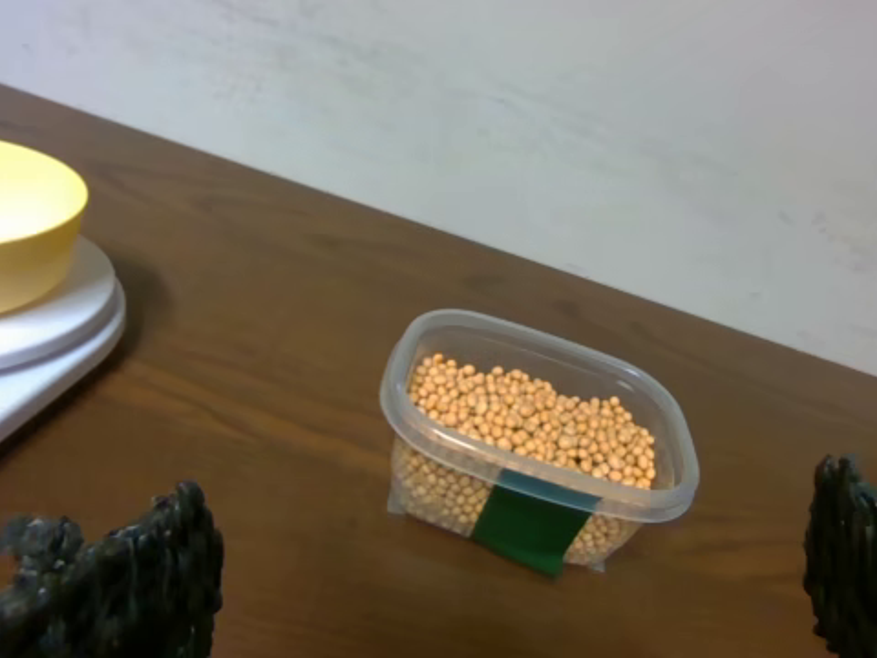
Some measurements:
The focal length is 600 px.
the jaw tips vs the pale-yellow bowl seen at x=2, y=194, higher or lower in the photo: lower
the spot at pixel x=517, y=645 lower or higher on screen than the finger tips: lower
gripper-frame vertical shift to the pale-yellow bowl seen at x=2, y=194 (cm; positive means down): -0.5
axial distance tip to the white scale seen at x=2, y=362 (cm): 15.8
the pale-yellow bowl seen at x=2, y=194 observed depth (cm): 31.3
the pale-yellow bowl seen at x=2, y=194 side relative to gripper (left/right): left
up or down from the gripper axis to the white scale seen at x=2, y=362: down
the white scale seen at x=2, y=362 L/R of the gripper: left
